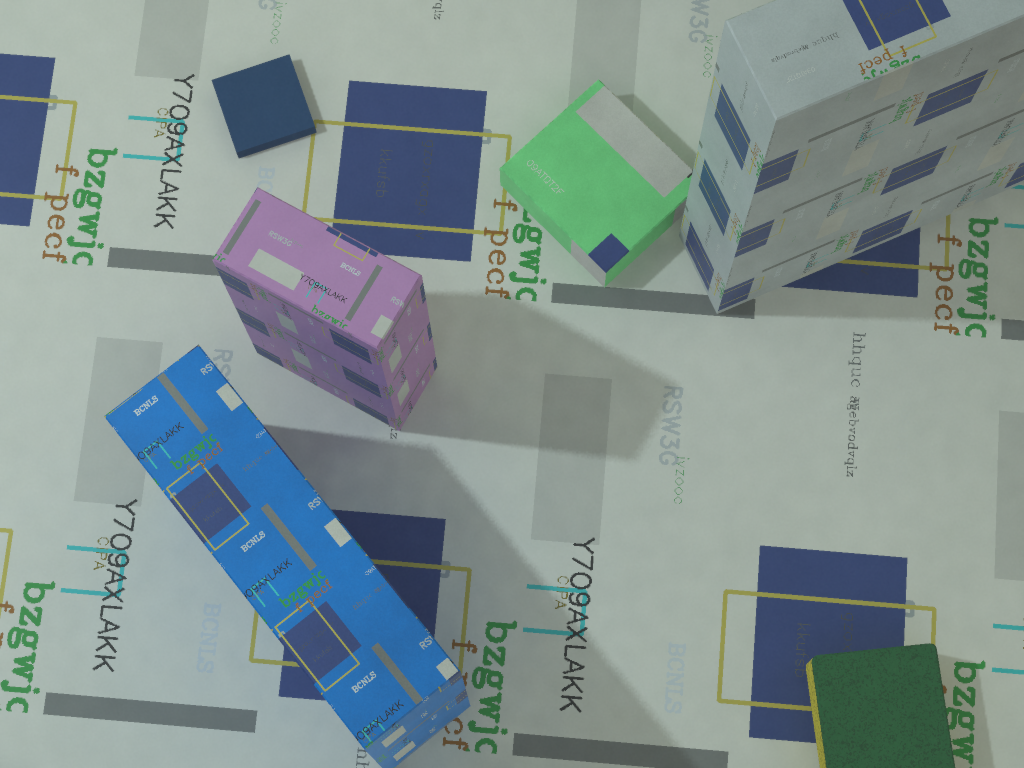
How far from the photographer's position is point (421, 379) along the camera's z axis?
1.119 metres

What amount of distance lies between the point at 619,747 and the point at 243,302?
30.7 cm

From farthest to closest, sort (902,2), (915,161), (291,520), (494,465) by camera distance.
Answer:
1. (494,465)
2. (915,161)
3. (291,520)
4. (902,2)

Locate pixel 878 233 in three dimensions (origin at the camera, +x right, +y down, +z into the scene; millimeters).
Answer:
(202, -83, 1136)

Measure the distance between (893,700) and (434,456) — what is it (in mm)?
278

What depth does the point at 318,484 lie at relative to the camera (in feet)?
3.708

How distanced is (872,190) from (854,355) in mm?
130

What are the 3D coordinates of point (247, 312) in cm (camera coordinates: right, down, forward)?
(-13.6, -3.7, 105.8)

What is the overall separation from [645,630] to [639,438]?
106mm

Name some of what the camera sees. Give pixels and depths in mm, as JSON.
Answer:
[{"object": "box", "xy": [292, 558], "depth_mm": 960}]

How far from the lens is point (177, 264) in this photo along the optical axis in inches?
45.79

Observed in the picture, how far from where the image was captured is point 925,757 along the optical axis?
3.479 ft

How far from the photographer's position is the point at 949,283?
115.6cm

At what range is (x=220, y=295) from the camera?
1158 mm

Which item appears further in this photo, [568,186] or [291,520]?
[568,186]

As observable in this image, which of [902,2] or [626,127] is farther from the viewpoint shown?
[626,127]

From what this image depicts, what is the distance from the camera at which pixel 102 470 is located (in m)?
1.133

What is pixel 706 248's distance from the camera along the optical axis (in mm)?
1108
